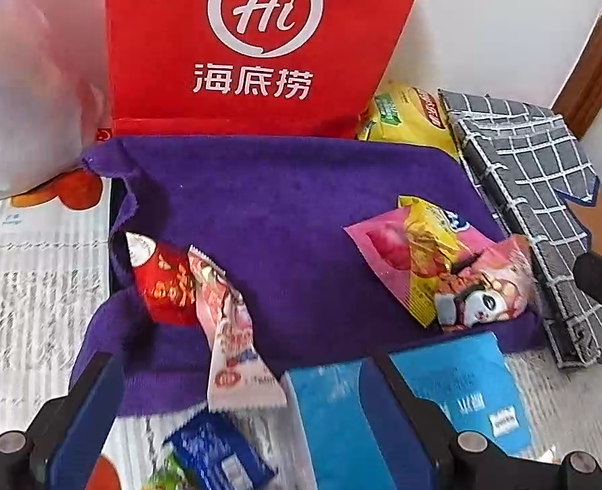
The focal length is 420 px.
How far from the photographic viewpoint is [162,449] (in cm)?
21.1

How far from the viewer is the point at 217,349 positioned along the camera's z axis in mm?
213

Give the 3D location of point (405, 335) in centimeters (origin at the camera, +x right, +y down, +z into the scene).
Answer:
(8.1, 6.8, 30.5)

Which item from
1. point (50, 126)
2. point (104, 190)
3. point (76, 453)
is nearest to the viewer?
point (76, 453)

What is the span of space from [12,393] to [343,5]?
353 mm

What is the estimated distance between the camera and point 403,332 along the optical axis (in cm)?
30.7

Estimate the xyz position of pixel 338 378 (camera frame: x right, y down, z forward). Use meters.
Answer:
(0.021, 0.070, 0.210)

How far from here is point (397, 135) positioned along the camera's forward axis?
0.414 meters

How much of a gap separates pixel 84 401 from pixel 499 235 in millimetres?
370

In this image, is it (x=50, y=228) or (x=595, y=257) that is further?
(x=50, y=228)

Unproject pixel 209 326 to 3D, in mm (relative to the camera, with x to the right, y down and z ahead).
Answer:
(-53, 47, 235)

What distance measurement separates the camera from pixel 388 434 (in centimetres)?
9.4

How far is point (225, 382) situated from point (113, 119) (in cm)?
23.2

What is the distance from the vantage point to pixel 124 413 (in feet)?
0.701

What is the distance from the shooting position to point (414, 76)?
0.493 meters

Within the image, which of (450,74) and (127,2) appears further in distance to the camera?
(450,74)

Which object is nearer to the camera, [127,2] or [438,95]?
[127,2]

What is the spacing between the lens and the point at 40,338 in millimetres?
229

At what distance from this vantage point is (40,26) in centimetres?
23.4

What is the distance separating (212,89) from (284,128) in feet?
0.245

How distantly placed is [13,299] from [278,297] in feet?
0.630

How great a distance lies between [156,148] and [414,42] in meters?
0.340

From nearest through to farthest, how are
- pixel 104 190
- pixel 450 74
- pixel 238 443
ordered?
pixel 238 443 < pixel 104 190 < pixel 450 74
